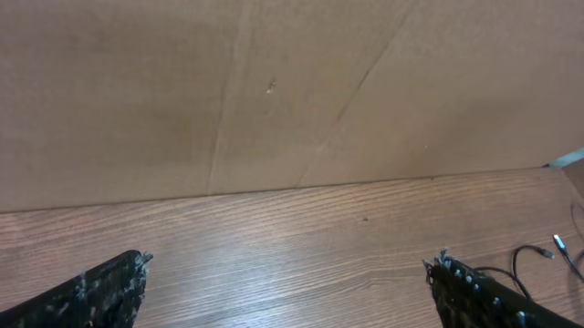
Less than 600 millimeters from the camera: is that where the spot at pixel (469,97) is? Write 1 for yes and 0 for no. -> 1
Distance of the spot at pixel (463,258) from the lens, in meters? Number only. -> 0.529
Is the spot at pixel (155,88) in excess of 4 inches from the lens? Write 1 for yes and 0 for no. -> 1
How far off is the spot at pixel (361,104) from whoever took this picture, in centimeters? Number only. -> 34.6
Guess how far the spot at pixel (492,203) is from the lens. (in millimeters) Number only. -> 621
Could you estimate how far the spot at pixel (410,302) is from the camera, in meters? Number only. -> 0.459
